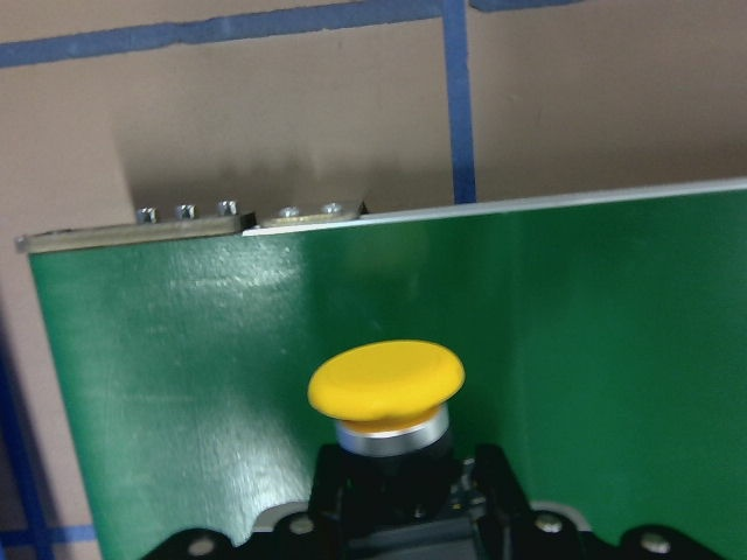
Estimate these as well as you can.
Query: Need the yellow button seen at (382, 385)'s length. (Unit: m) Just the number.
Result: 0.045
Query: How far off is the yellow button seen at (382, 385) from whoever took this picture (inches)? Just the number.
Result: 5.7
